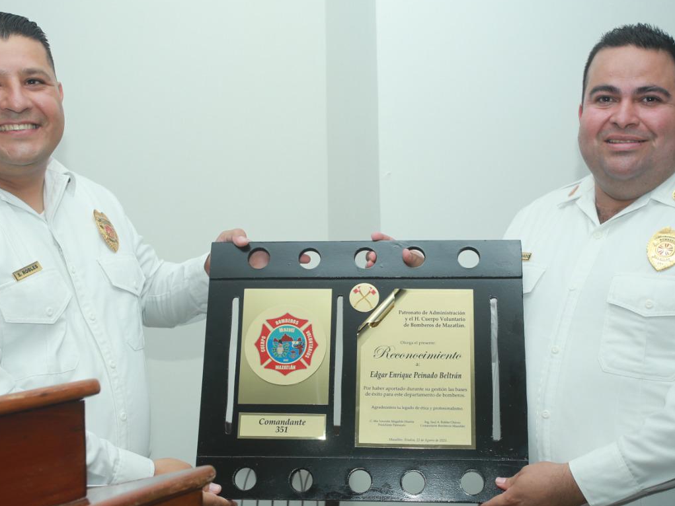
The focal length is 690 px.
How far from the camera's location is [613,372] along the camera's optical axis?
1.49 m

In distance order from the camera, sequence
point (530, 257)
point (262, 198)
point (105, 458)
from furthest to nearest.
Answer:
point (262, 198) > point (530, 257) > point (105, 458)

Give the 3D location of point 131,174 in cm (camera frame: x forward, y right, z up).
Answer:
(264, -79, 30)

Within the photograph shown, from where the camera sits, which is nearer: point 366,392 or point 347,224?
point 366,392

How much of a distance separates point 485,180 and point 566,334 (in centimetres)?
85

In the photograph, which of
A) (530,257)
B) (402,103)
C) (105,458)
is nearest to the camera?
(105,458)

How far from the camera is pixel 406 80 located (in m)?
2.28

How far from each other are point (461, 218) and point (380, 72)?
0.55m

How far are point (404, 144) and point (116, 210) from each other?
3.09 feet

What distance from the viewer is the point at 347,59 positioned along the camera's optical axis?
8.41ft

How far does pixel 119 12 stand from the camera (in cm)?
260

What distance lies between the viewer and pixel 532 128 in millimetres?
2313

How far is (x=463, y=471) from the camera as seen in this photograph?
1362 millimetres

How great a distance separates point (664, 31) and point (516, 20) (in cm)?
52

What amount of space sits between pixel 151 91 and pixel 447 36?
1.13 m

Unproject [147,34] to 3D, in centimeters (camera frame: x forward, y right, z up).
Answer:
(263, -72, 83)

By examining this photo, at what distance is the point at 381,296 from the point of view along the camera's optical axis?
4.87ft

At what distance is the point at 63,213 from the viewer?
169 cm

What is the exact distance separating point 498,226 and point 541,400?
2.83ft

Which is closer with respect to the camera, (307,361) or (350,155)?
(307,361)

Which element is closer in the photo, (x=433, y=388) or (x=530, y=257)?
(x=433, y=388)

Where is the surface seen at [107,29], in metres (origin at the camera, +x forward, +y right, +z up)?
(2.60, -0.86, 0.84)

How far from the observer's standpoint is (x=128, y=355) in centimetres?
164
